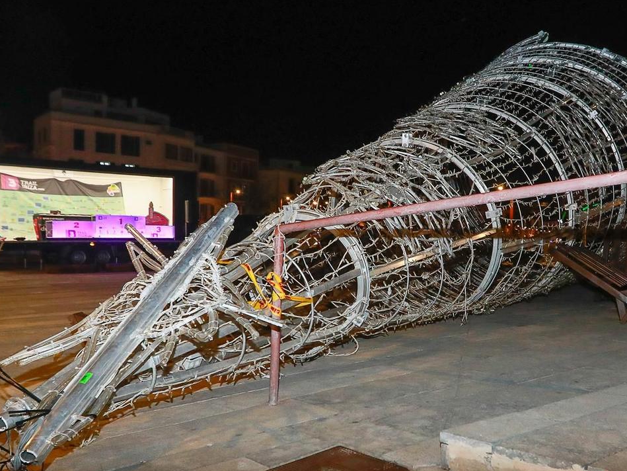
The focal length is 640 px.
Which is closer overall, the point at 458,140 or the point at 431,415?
the point at 431,415

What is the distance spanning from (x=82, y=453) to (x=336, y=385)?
2.44 meters

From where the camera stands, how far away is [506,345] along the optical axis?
797cm

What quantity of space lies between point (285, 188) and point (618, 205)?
5574 centimetres

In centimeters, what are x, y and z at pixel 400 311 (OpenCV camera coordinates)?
(103, 88, 727)

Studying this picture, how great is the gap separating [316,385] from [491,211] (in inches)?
115

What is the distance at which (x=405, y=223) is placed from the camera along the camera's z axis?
7305 millimetres

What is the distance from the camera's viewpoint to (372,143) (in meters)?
8.17

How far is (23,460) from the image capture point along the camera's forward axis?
4.04 metres

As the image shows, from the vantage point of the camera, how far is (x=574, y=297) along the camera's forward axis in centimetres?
1348

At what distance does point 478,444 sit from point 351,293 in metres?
4.86

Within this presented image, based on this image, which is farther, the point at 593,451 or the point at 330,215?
the point at 330,215

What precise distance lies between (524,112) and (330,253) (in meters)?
5.15

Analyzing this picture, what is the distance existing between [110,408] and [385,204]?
3391 mm

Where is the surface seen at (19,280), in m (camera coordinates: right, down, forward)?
(-8.49, 1.43, 20.61)

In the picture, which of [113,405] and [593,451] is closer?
[593,451]

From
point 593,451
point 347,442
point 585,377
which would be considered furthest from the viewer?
point 585,377

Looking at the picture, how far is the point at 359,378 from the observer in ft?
21.4

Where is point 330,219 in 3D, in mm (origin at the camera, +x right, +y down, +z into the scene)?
(169, -121, 5411)

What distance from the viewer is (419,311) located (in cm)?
736

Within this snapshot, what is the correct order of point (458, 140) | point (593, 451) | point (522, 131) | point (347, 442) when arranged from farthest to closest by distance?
point (522, 131)
point (458, 140)
point (347, 442)
point (593, 451)

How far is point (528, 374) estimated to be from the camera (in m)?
6.27

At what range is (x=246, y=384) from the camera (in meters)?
6.51
